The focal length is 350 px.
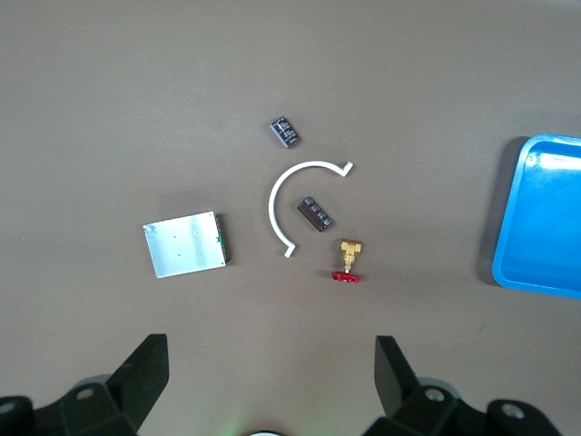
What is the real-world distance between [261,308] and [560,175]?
1.890ft

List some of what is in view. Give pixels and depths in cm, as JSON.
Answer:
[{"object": "white curved strip", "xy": [271, 203], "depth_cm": 61.3}, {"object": "red handwheel", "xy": [346, 277], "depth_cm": 61.1}, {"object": "flat grey metal box", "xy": [184, 243], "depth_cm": 61.7}]

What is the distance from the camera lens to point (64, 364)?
0.702 m

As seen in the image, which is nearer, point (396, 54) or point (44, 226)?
point (396, 54)

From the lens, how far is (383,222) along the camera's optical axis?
62.8cm

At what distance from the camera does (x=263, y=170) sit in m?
0.626

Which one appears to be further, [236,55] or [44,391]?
[44,391]

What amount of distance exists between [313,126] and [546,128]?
1.291ft

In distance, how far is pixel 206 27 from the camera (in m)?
0.594

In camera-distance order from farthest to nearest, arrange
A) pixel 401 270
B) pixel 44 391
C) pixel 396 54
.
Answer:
pixel 44 391
pixel 401 270
pixel 396 54

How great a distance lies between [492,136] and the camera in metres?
0.597

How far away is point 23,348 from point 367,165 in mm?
762

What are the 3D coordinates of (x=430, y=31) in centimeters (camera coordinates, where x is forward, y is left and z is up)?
(57.7, -22.7, 31.5)

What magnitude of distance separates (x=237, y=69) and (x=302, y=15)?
0.140 m

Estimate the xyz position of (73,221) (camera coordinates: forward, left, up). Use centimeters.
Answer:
(65.7, 41.4, 0.1)

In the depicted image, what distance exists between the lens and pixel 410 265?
0.637 meters

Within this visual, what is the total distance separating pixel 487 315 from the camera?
644mm

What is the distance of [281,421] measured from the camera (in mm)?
698
